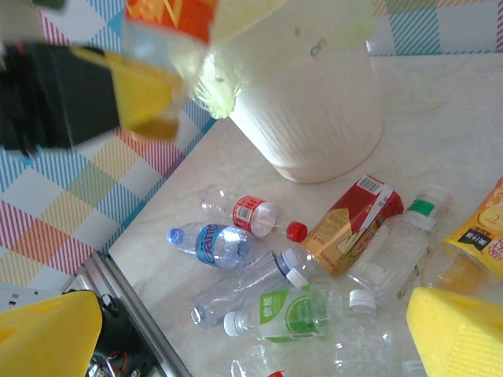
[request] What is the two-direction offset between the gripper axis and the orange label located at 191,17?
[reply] Left: 38 mm and up: 85 mm.
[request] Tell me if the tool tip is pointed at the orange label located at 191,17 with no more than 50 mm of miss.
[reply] Nope.
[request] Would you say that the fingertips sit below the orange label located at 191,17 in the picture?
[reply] Yep.
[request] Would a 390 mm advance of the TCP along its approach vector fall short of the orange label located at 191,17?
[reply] Nope.
